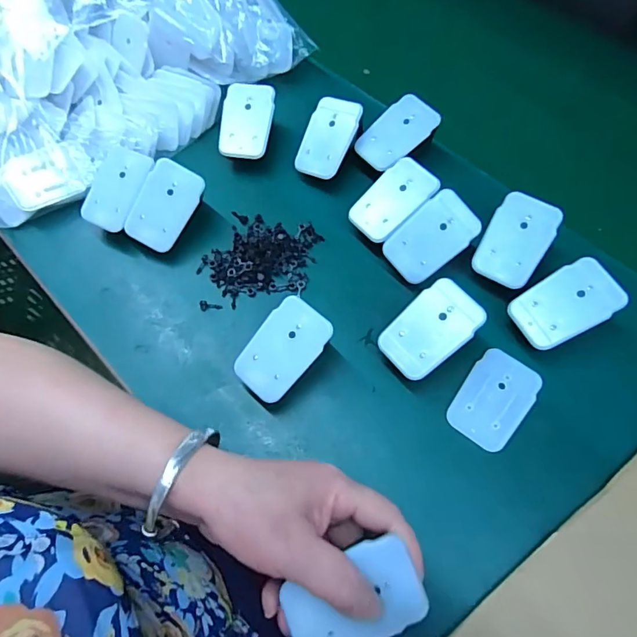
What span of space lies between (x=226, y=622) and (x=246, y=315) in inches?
8.79

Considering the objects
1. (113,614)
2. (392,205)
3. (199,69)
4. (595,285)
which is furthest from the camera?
(199,69)

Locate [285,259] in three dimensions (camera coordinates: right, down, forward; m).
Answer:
(-0.027, -0.049, 0.382)

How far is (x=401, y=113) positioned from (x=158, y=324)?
0.272 meters

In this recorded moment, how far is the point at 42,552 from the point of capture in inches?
8.38

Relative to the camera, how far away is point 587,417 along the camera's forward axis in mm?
323

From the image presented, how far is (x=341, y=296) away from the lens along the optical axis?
0.379 metres

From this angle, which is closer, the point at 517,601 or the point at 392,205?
the point at 517,601

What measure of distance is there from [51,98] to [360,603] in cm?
45.9

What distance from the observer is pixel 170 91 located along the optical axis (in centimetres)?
44.2

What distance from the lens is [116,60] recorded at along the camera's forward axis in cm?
43.9

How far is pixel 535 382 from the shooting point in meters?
0.335

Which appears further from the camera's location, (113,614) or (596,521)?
(596,521)

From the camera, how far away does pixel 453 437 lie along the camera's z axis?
1.059ft

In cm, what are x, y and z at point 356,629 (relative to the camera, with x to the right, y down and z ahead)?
(1.9, 15.8, 23.5)

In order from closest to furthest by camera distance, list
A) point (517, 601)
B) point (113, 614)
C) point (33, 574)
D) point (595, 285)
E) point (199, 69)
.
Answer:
point (33, 574), point (113, 614), point (517, 601), point (595, 285), point (199, 69)

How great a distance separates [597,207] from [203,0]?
1.586 ft

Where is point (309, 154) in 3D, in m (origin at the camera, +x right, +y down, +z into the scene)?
(-0.008, -0.144, 0.407)

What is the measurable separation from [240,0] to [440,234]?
0.290 metres

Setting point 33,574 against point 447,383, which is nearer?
point 33,574

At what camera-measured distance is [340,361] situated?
35.2 cm

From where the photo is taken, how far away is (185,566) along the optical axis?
340 mm

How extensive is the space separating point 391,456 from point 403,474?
1.4cm
